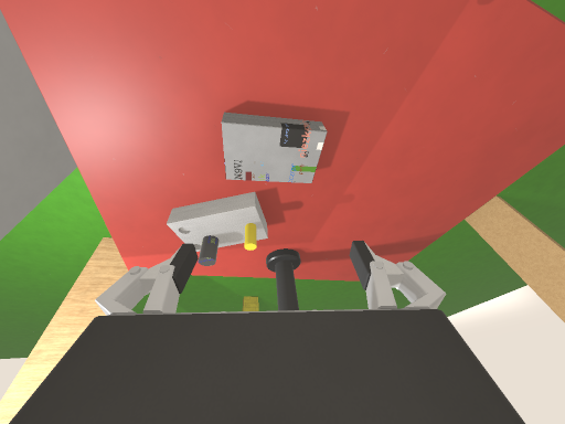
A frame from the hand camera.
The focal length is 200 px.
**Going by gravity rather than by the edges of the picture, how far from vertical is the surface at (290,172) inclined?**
approximately 90 degrees

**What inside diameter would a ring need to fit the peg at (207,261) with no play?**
approximately 0.030 m

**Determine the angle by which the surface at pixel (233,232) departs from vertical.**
approximately 90 degrees

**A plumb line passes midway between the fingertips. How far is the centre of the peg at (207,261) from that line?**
approximately 0.242 m

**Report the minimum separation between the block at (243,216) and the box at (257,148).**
approximately 0.048 m

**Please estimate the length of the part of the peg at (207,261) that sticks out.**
approximately 0.047 m

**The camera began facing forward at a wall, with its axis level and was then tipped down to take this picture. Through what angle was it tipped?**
approximately 43 degrees

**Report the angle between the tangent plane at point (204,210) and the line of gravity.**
approximately 1 degree

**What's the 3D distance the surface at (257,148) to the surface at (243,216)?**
approximately 0.129 m

